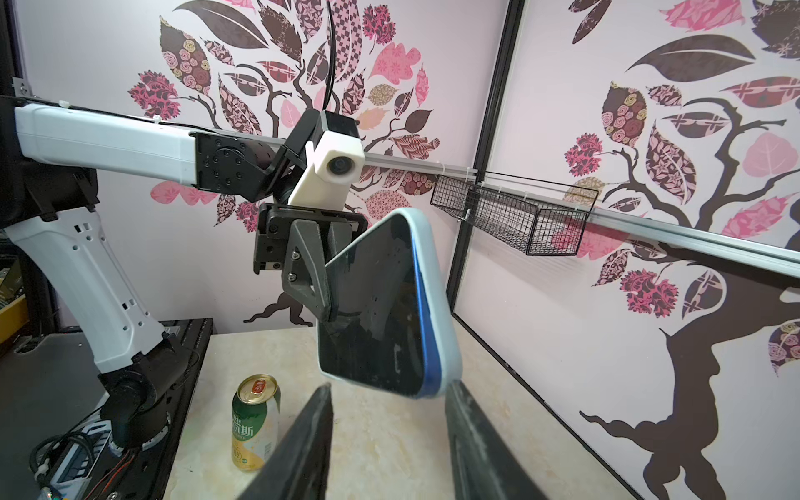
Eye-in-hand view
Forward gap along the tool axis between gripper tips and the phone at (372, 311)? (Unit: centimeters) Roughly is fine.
5 cm
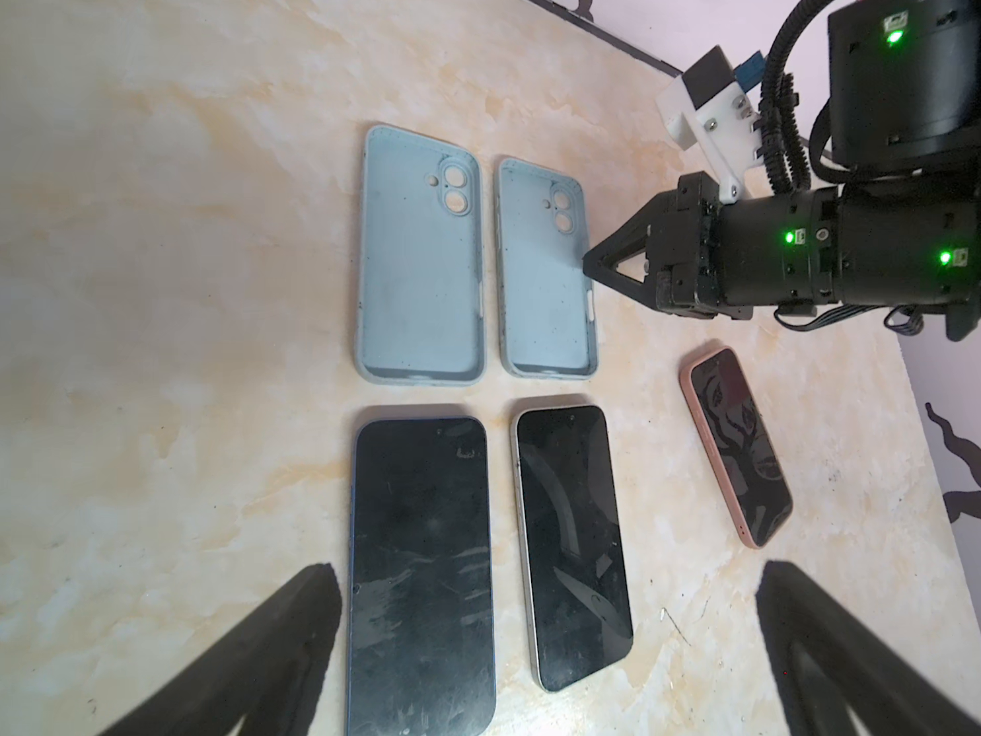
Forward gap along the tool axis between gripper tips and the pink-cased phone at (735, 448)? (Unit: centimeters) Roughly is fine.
23 cm
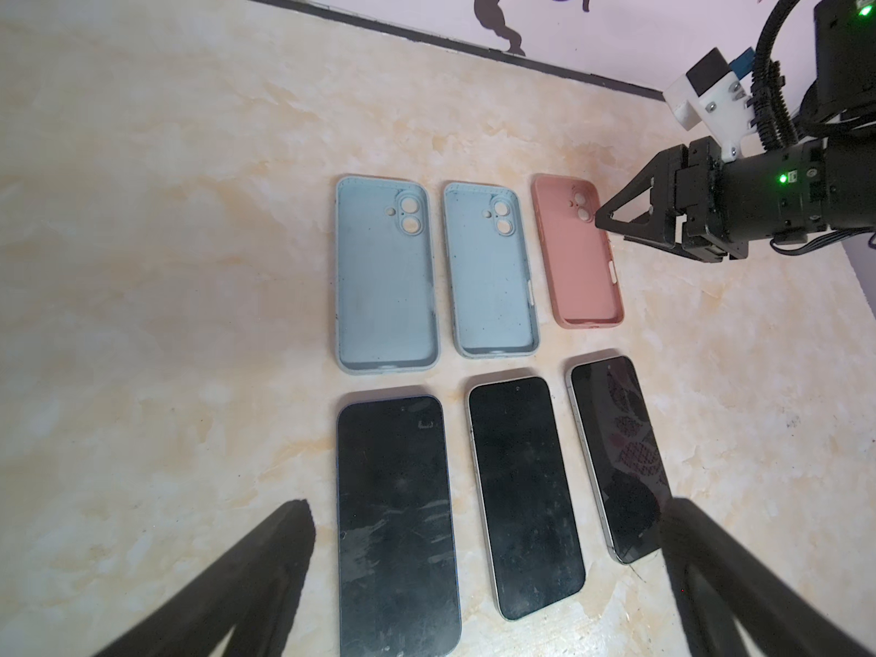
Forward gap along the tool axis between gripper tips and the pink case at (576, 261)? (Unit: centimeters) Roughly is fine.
28 cm
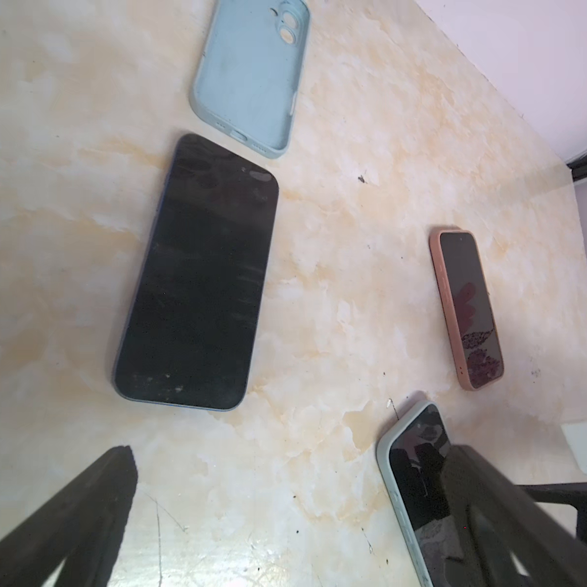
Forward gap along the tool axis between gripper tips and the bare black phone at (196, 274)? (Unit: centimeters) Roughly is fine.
11 cm
